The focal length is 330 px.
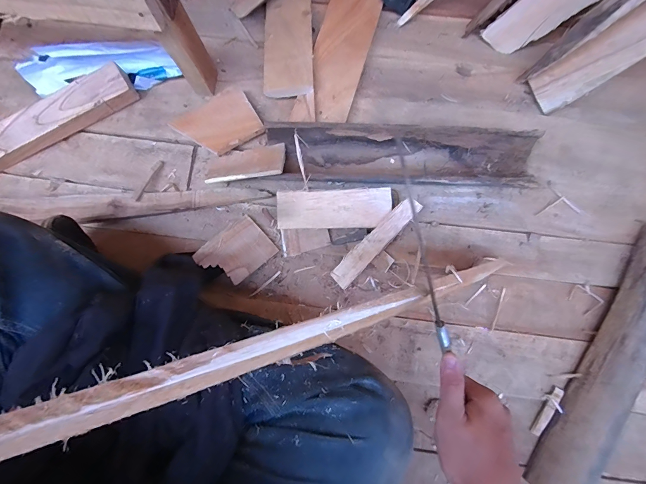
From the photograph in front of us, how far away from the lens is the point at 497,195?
0.554m

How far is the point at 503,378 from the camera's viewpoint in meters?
0.488

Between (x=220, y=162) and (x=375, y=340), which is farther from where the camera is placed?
(x=220, y=162)

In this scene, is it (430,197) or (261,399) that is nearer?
(261,399)

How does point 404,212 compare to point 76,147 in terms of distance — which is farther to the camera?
point 76,147

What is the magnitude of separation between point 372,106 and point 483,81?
20.7 centimetres

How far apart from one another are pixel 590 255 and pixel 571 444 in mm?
279

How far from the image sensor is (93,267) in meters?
0.383

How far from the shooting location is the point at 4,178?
1.877ft

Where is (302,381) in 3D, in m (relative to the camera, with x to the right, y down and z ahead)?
(-0.021, 0.145, 0.347)

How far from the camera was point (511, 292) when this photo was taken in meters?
0.523

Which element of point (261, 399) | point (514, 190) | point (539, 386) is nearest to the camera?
point (261, 399)

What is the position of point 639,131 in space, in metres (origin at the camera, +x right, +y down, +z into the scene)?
(0.543, -0.189, 0.572)

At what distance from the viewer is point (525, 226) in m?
0.541

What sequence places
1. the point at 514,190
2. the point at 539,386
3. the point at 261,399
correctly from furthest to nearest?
the point at 514,190 → the point at 539,386 → the point at 261,399

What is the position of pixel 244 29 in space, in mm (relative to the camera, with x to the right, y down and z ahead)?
(-146, -394, 617)

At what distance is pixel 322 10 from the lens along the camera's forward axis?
613mm

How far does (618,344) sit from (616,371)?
1.48 inches

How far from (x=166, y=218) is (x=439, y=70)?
0.548 meters

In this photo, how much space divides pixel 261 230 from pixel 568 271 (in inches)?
19.33

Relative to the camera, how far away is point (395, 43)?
2.014 ft

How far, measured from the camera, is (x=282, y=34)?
58.5 centimetres

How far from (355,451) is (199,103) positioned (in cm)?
58.2
